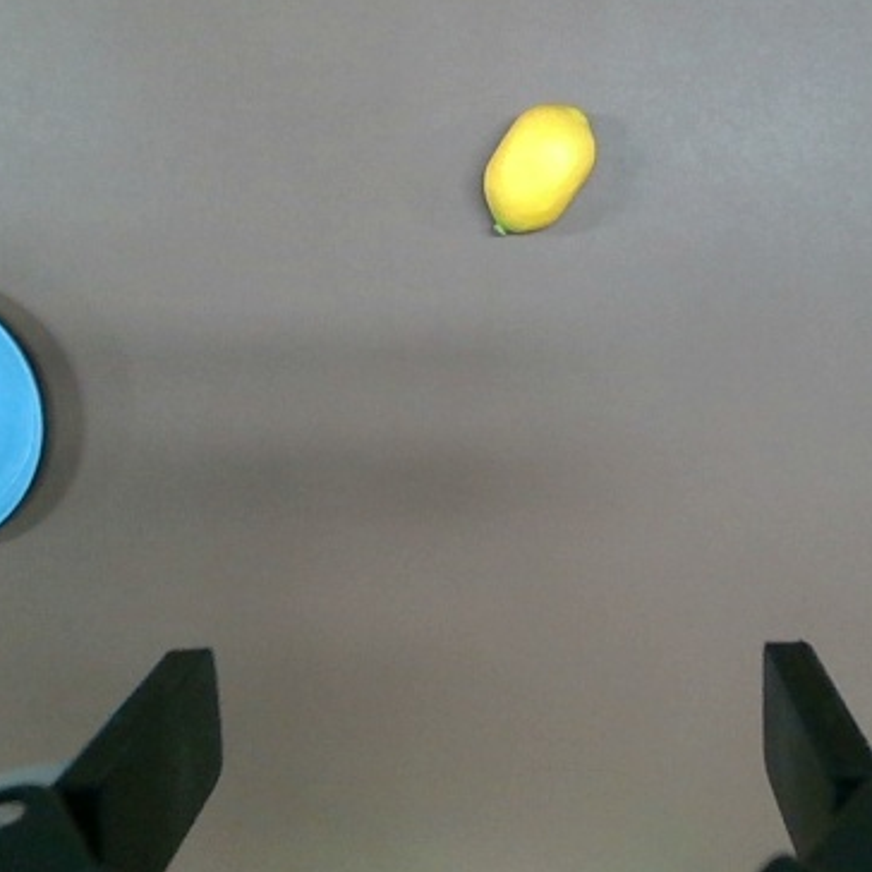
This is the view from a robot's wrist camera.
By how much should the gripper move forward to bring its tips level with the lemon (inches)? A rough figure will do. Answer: 17
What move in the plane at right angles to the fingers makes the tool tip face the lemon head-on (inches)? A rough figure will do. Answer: 0 to the right / 4 up
